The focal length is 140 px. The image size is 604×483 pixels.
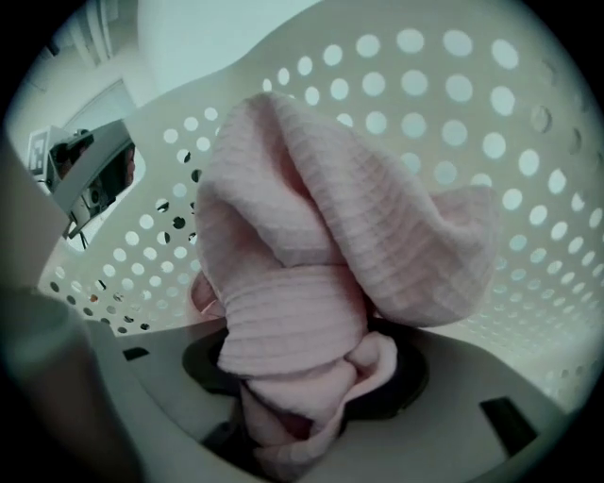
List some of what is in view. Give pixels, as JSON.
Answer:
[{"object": "pink garment", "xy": [311, 236]}]

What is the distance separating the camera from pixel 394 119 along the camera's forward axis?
0.209 meters

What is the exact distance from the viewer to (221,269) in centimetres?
7.8

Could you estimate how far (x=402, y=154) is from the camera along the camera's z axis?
0.822 feet

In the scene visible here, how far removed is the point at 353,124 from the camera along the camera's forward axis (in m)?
0.260

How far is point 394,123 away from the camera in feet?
0.708

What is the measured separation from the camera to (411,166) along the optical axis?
0.837 feet
